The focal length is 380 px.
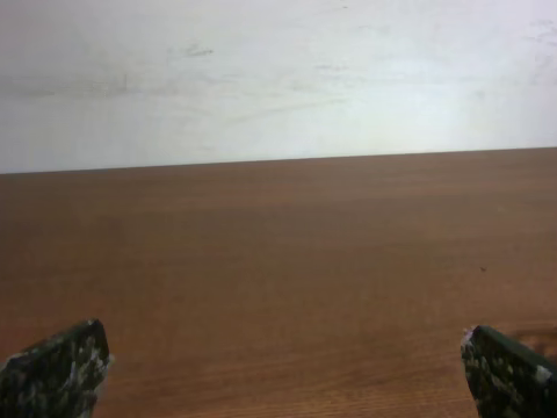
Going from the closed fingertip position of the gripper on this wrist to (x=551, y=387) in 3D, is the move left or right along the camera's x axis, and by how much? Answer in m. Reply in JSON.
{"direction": "right", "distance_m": 0.046}

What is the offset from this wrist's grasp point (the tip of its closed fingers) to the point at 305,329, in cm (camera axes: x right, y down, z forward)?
(2.0, 6.7, 22.1)

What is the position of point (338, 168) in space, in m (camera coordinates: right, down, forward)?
(0.095, -0.063, 0.596)

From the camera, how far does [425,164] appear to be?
1.978 ft

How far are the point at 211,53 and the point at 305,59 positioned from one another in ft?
0.450

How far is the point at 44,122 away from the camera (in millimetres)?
574

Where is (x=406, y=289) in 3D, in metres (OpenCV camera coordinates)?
(0.122, 0.077, 0.353)

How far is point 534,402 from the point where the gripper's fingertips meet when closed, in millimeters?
53

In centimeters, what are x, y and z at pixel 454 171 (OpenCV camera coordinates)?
(27.6, -5.9, 57.9)

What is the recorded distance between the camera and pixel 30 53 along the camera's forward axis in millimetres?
528

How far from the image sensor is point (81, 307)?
1.136 feet

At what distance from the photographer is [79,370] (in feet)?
0.274

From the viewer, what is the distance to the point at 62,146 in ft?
1.948

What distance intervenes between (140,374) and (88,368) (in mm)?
222

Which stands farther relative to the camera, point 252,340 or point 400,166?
point 400,166

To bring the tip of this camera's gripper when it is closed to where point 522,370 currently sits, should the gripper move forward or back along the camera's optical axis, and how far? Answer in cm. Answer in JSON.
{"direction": "back", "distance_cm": 2.2}

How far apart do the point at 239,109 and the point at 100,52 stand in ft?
0.678

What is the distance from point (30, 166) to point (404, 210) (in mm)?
570

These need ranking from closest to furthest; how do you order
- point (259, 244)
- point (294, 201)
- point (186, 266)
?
point (186, 266) < point (259, 244) < point (294, 201)

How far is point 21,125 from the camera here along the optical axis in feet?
1.884

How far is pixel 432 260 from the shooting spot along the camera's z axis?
39.1cm

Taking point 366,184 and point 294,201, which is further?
point 366,184

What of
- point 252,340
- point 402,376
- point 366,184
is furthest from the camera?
point 366,184

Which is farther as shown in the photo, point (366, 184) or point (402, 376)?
point (366, 184)

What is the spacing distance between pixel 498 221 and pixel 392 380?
0.932 feet

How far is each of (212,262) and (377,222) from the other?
7.99 inches

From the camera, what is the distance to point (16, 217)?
0.485 metres
